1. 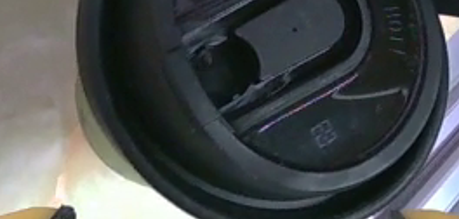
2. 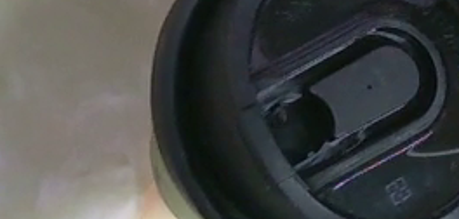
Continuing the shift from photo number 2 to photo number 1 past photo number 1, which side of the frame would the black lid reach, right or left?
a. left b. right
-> a
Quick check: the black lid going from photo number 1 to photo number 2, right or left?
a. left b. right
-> b
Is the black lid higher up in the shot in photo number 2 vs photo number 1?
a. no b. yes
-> a
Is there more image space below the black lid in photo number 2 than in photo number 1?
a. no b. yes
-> a
